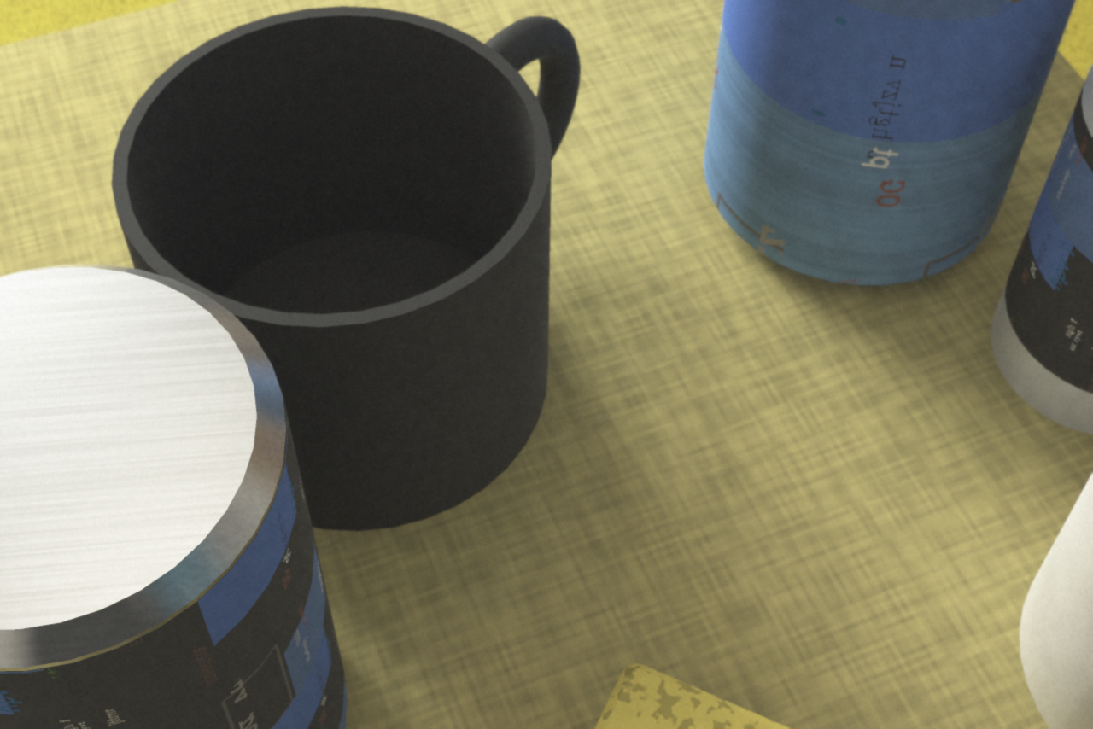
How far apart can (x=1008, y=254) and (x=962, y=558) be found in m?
0.093

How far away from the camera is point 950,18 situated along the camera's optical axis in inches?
12.65

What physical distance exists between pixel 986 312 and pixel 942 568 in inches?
3.01

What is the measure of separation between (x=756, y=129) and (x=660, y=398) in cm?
6.8

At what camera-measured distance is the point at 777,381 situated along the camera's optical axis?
1.251 ft

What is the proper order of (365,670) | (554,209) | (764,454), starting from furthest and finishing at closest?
(554,209) > (764,454) > (365,670)

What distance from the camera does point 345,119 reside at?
37.0 centimetres

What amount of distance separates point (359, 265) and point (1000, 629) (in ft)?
0.580

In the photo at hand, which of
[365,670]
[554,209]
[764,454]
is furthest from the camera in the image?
[554,209]

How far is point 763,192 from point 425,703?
0.147 m

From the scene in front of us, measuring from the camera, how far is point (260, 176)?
375mm

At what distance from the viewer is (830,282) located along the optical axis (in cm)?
40.0

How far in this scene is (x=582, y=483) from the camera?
1.193 feet

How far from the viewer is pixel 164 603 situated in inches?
8.86

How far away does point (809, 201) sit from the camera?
0.373 meters

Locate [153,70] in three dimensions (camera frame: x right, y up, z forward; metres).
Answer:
(-0.111, 0.083, 0.443)

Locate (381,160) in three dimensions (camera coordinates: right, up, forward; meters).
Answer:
(-0.040, 0.050, 0.381)

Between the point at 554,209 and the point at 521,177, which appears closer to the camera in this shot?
the point at 521,177

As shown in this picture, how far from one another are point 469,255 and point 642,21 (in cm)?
10.4

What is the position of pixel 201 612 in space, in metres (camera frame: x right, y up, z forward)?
(-0.051, -0.037, 0.231)

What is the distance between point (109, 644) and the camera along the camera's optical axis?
0.222 m

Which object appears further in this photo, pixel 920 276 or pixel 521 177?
pixel 920 276
